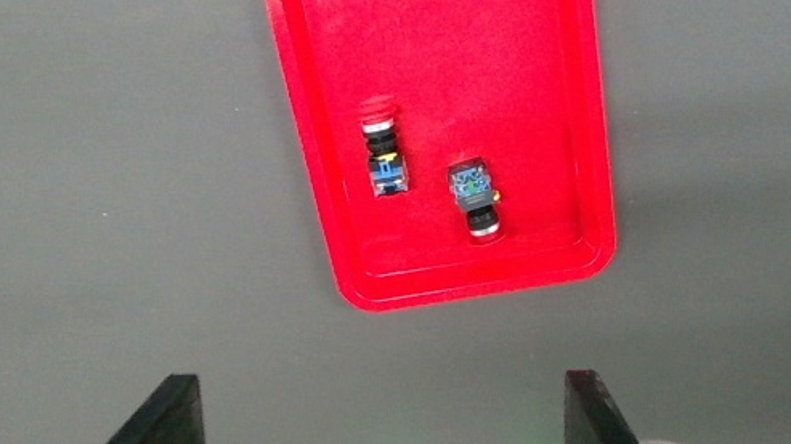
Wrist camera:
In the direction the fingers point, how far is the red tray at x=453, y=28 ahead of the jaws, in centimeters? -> 39.7 cm
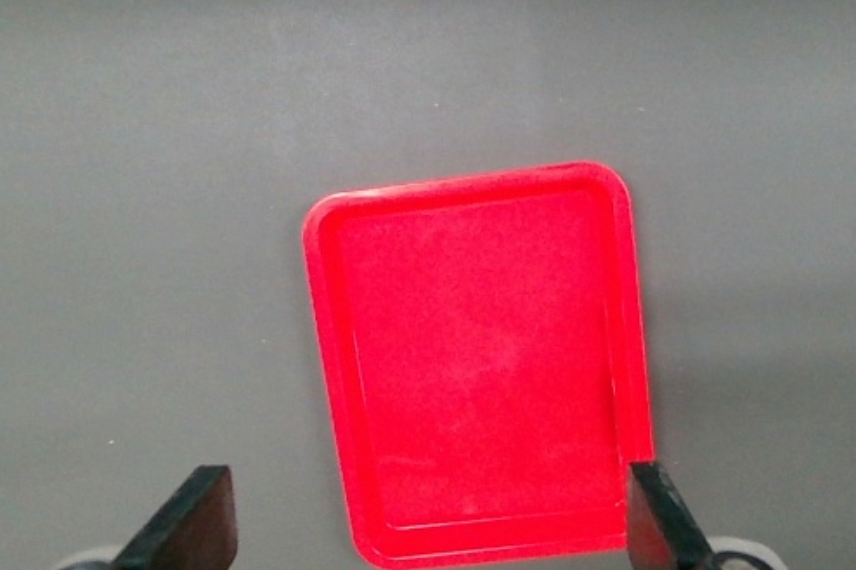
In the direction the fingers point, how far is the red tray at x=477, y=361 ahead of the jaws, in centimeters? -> 41.8 cm
